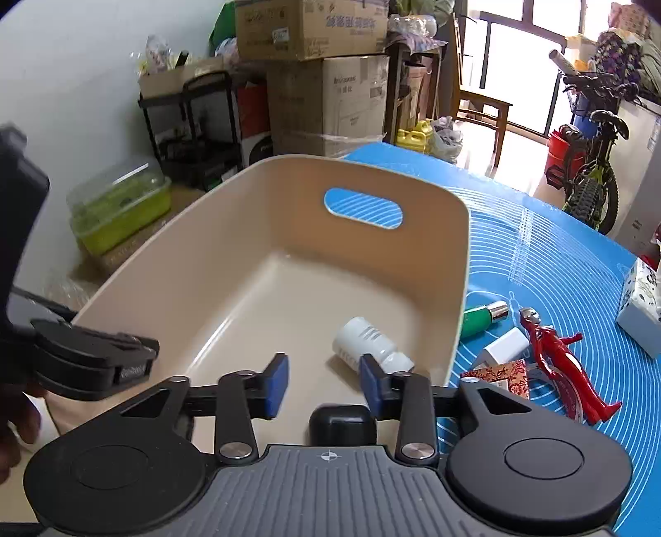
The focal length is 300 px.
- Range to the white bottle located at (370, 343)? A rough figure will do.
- It's roughly 23 centimetres from the lens.
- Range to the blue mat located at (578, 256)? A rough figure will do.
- It's roughly 36 centimetres from the lens.
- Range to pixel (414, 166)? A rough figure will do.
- It's roughly 53 centimetres from the lens.
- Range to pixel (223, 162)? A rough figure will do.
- It's roughly 97 centimetres from the lens.
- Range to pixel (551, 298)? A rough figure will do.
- It's roughly 31 centimetres from the lens.
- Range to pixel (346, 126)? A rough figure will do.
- It's roughly 92 centimetres from the lens.
